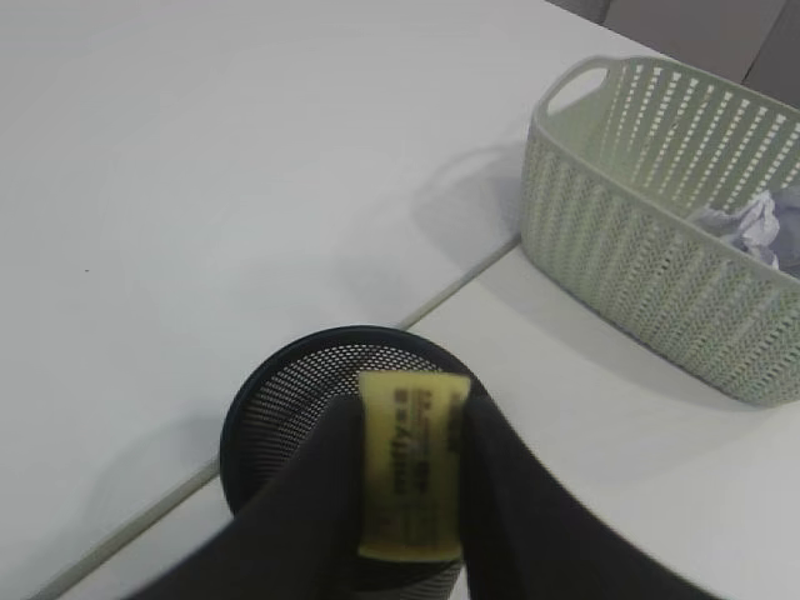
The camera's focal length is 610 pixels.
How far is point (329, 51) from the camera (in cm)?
56.3
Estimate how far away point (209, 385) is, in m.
0.31
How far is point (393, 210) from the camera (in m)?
0.42
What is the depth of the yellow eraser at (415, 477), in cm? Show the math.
True size ≈ 3.2 cm
Edge pixels: (415, 371), (415, 560)
Size in pixels = 560 - 371 = 189 px
Depth = focal length * true size / size in pixels = 610 * 3.2 / 189 = 10.3 cm
